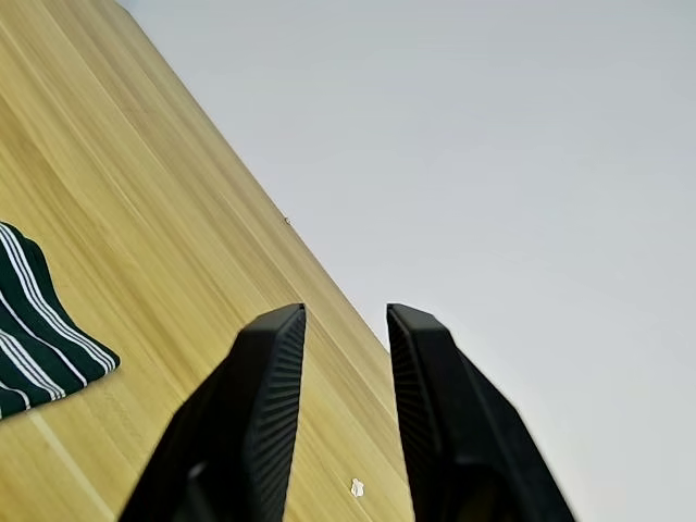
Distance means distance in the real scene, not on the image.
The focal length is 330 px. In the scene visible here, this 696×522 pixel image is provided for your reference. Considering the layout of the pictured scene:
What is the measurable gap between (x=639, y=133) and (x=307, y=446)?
696 millimetres

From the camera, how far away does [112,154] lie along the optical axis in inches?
15.65

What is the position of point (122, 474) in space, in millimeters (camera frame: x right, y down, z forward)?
(-141, 121, 203)

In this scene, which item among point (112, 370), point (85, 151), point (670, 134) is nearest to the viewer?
point (112, 370)

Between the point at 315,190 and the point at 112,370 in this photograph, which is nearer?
the point at 112,370

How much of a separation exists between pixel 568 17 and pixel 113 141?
725 mm

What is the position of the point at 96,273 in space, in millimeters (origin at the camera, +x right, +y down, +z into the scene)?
(-212, -5, 277)

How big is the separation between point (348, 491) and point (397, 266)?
0.421 meters

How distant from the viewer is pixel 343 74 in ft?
2.140

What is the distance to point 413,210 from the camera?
0.653m

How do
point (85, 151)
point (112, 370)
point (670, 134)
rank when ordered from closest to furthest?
point (112, 370)
point (85, 151)
point (670, 134)

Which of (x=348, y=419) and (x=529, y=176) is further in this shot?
(x=529, y=176)

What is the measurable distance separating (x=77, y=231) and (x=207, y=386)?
1.022ft

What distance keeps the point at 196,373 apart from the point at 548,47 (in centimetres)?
72.0

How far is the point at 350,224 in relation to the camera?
697 mm

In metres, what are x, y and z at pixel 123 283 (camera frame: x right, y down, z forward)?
(-0.200, 0.003, 0.293)

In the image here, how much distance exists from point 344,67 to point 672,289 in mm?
709

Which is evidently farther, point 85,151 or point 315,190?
point 315,190

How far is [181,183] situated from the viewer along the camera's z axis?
0.494 meters

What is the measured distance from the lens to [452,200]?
0.630m

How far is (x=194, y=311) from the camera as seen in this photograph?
0.343 metres

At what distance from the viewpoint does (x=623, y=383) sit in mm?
591

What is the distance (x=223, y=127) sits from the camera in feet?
2.463
